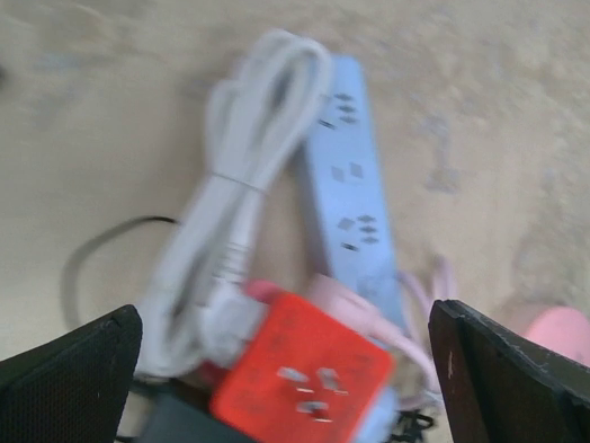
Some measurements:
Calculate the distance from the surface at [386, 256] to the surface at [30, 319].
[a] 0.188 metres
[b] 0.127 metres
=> [a]
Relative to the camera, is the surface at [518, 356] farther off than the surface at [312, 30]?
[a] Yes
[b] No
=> [b]
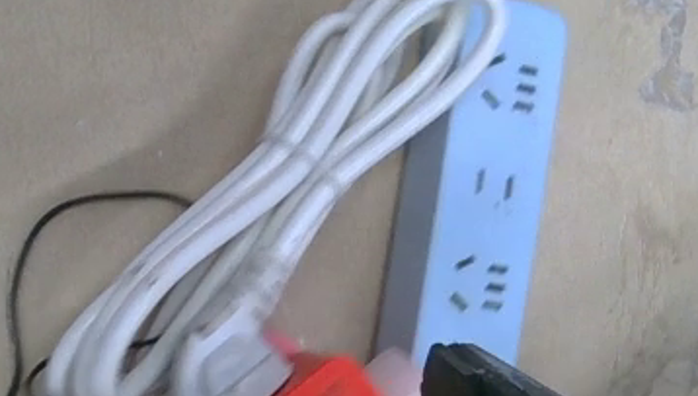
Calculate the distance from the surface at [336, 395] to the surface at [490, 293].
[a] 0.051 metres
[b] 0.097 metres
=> [b]
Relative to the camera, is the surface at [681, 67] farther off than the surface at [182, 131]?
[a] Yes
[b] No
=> [a]
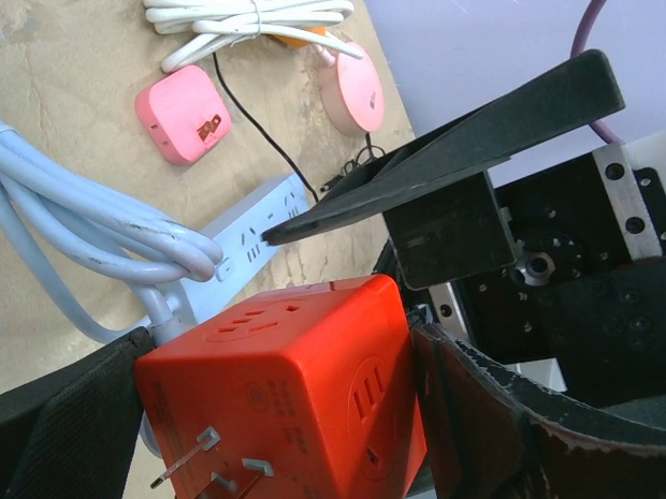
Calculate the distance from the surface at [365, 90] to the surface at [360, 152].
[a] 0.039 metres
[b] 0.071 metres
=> [b]
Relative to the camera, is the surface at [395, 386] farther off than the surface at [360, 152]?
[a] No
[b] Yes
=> [a]
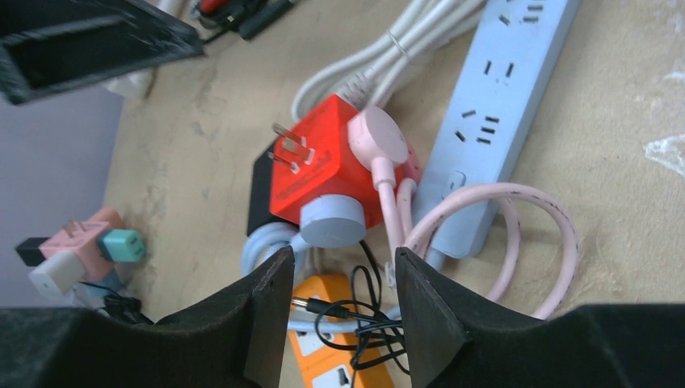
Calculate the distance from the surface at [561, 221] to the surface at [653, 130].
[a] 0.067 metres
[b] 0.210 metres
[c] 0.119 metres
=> [a]
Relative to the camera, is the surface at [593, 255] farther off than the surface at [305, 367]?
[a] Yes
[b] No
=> [b]
